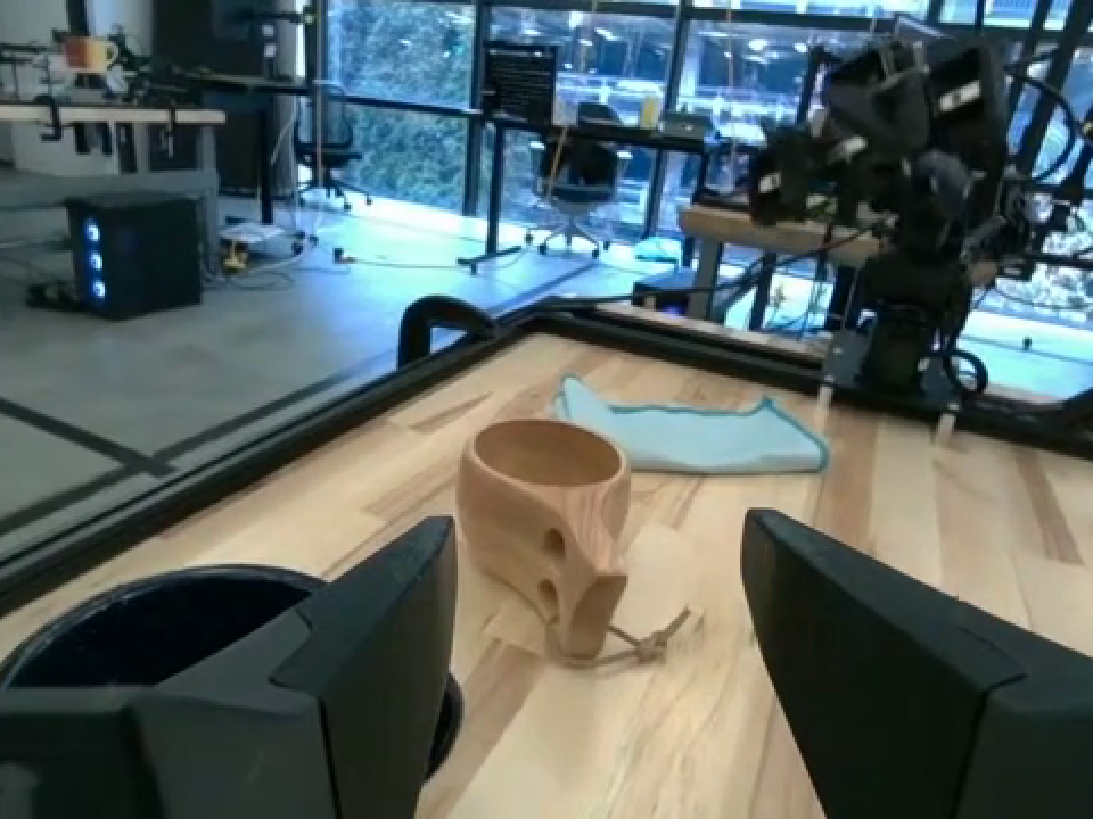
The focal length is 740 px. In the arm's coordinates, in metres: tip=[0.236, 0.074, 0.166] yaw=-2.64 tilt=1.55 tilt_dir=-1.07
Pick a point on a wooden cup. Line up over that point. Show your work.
Wooden cup: pixel (545, 499)
Spot straight below the gripper: below the image
Offset right in the image ≈ 0.011 m
Offset up in the image ≈ 0.219 m
Image right, in the arm's axes = (cos(yaw), sin(yaw)) = (cos(-2.64), sin(-2.64)) = (-0.877, -0.481)
Image up, in the arm's axes = (-sin(yaw), cos(yaw)) = (0.481, -0.877)
Move = offset right × image right + offset up × image up = 0.011 × (-0.877, -0.481) + 0.219 × (0.481, -0.877) = (0.096, -0.197) m
Goal = tip + move = (0.236, 0.074) + (0.096, -0.197) = (0.332, -0.123) m
Distance to move = √(0.096² + (-0.197)²) = 0.219 m
Lined up already (within 0.02 m)? 0.219 ≥ 0.02, so no
